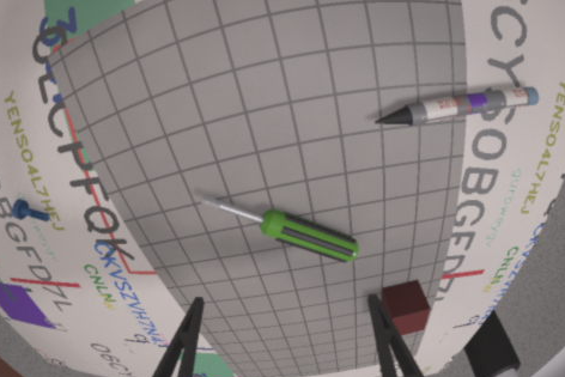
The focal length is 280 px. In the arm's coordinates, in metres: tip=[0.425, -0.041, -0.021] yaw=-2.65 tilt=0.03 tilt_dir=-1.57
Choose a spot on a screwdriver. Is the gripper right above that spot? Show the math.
Screwdriver: at (296, 231)
Spot straight below the gripper: (283, 240)
Offset right in the image ≈ 0.006 m
Offset up in the image ≈ 0.017 m
Image right, in the arm's axes = (cos(yaw), sin(yaw)) = (cos(-2.65), sin(-2.65)) = (-0.882, -0.472)
Image up, in the arm's axes = (-sin(yaw), cos(yaw)) = (0.472, -0.882)
Move = offset right · image right + offset up · image up = 0.006 · (-0.882, -0.472) + 0.017 · (0.472, -0.882) = (0.003, -0.018) m
Target = tip + move = (0.425, -0.041) + (0.003, -0.018) = (0.428, -0.059) m
Length of the move = √(0.003² + (-0.018)²) = 0.018 m
Lined up (within 0.02 m)? 0.018 < 0.02, so yes
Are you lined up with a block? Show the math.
Block: at (406, 306)
Spot straight below the gripper: (283, 240)
Offset right in the image ≈ 0.084 m
Offset up in the image ≈ -0.046 m
Image right, in the arm's axes = (cos(yaw), sin(yaw)) = (cos(-2.65), sin(-2.65)) = (-0.882, -0.472)
Image up, in the arm's axes = (-sin(yaw), cos(yaw)) = (0.472, -0.882)
Move = offset right · image right + offset up · image up = 0.084 · (-0.882, -0.472) + (-0.046) · (0.472, -0.882) = (-0.096, 0.001) m
Target = tip + move = (0.425, -0.041) + (-0.096, 0.001) = (0.329, -0.040) m
Length of the move = √((-0.096)² + 0.001²) = 0.096 m
Lined up (within 0.02 m)? 0.096 ≥ 0.02, so no
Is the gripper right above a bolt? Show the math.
Bolt: at (24, 211)
Spot straight below the gripper: (283, 240)
Offset right in the image ≈ -0.179 m
Offset up in the image ≈ 0.036 m
Image right, in the arm's axes = (cos(yaw), sin(yaw)) = (cos(-2.65), sin(-2.65)) = (-0.882, -0.472)
Image up, in the arm's axes = (-sin(yaw), cos(yaw)) = (0.472, -0.882)
Move = offset right · image right + offset up · image up = -0.179 · (-0.882, -0.472) + 0.036 · (0.472, -0.882) = (0.175, 0.053) m
Target = tip + move = (0.425, -0.041) + (0.175, 0.053) = (0.600, 0.012) m
Length of the move = √(0.175² + 0.053²) = 0.183 m
Lined up (within 0.02 m)? 0.183 ≥ 0.02, so no
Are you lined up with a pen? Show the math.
Pen: at (461, 105)
Spot straight below the gripper: (283, 240)
Offset right in the image ≈ 0.085 m
Offset up in the image ≈ 0.087 m
Image right, in the arm's axes = (cos(yaw), sin(yaw)) = (cos(-2.65), sin(-2.65)) = (-0.882, -0.472)
Image up, in the arm's axes = (-sin(yaw), cos(yaw)) = (0.472, -0.882)
Move = offset right · image right + offset up · image up = 0.085 · (-0.882, -0.472) + 0.087 · (0.472, -0.882) = (-0.034, -0.117) m
Target = tip + move = (0.425, -0.041) + (-0.034, -0.117) = (0.391, -0.158) m
Length of the move = √((-0.034)² + (-0.117)²) = 0.122 m
Lined up (within 0.02 m)? 0.122 ≥ 0.02, so no
